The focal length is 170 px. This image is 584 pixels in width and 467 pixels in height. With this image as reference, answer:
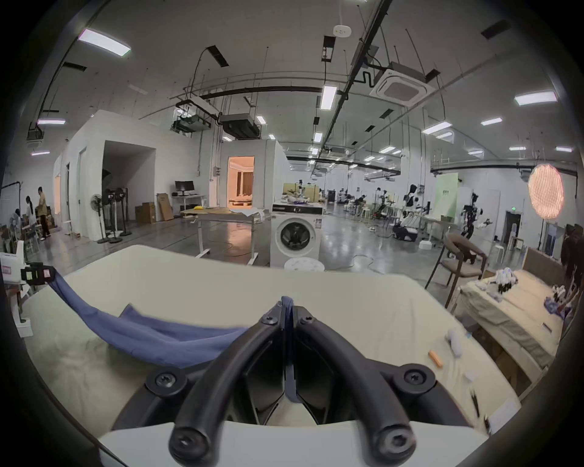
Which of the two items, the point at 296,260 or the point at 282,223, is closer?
the point at 296,260

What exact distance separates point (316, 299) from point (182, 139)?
696.8 centimetres

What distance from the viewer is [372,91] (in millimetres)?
2467

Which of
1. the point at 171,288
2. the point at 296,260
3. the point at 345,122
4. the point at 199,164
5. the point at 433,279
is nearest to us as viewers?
the point at 171,288

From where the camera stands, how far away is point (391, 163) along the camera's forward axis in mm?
7541

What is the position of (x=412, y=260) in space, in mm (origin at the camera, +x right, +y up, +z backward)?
(2225, -496, -2691)

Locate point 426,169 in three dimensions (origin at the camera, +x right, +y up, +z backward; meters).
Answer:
(5.387, 2.600, -5.258)

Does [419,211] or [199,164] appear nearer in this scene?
[419,211]

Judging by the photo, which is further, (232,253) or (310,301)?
(232,253)

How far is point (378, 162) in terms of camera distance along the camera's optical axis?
7.600 meters

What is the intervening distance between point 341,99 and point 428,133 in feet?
9.635

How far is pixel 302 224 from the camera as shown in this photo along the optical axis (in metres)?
2.014

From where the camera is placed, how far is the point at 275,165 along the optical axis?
6740 millimetres

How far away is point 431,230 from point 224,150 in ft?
26.318

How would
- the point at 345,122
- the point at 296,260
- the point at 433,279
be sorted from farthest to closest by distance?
the point at 345,122 → the point at 433,279 → the point at 296,260

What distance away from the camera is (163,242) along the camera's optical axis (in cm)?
281.6

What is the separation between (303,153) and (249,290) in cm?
911.2

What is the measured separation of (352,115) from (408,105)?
541.5 cm

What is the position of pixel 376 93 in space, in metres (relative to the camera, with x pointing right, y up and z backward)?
(1.735, 2.900, -2.509)

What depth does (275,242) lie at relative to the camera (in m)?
2.050

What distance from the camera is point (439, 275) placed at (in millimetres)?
2072

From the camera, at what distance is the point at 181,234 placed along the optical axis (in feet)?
11.177

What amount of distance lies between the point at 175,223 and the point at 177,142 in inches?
118.40
